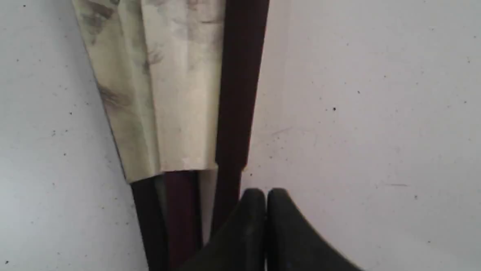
<question>For alignment with the fan at pixel (170, 102), how should the TCP move across and up or down in its own frame?</question>
<answer>3.6 centimeters left, 2.8 centimeters up</answer>
<question>How much reach is still needed along the approach axis to get level with the fan at pixel (170, 102)?</question>
<answer>Approx. 3.6 centimeters</answer>
